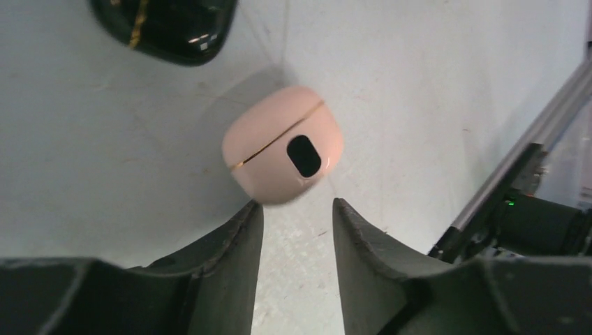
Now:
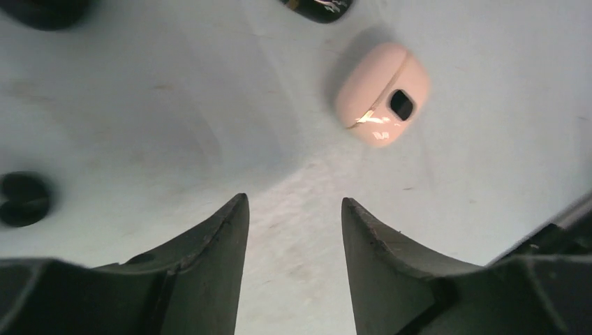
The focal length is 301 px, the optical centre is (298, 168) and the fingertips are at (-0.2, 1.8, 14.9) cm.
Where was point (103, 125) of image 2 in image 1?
out of view
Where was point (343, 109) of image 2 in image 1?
[227, 155]
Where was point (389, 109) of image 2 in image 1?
[290, 155]
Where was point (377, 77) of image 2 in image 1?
[273, 123]
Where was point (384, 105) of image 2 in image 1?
[286, 156]
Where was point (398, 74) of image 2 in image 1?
[303, 119]
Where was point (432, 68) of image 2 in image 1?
[334, 101]
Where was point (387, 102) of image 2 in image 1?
[286, 149]
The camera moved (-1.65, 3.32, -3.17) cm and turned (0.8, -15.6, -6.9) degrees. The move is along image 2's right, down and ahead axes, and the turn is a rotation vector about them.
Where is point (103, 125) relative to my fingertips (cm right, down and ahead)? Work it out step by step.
Same point in image 1: out of view, so can't triangulate
Depth by eye ~ 14.0 cm
Right of the camera = (x - centre x) * depth / focal length = (103 - 298) * 14.0 / 301 = -9.1 cm
Down from the camera = (y - centre y) * depth / focal length = (125 - 168) * 14.0 / 301 = -2.0 cm
Offset = (right, down, depth) - fingertips = (-9.1, -2.0, 14.0) - (-0.2, 1.8, 14.9) = (-8.9, -3.8, -0.9) cm
Between the fingers? no
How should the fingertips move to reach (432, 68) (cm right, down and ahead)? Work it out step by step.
Same point in image 1: (334, 101)
Lens distortion: small
Without the rotation = (334, 101) rotated by (-0.8, 15.6, 6.9) degrees = (430, 111)
Parallax in y = 111 - 68 = 43 px
Pixels from centre = 111 - 168 = -57 px
Depth = (focal length * move down - pixels from centre * move ahead) / parallax = (301 * 3.32 - (-57) * (-3.17)) / 43 = (999.32 - 180.69) / 43 = 818.63 / 43 = 19.0 cm
Right of the camera = (x - centre x) * depth / focal length = (432 - 298) * 19.0 / 301 = 8.5 cm
Down from the camera = (y - centre y) * depth / focal length = (68 - 168) * 19.0 / 301 = -6.3 cm
Offset = (right, down, depth) - fingertips = (8.5, -6.3, 19.0) - (-0.2, 1.8, 14.9) = (8.7, -8.1, 4.1) cm
Between the fingers? no
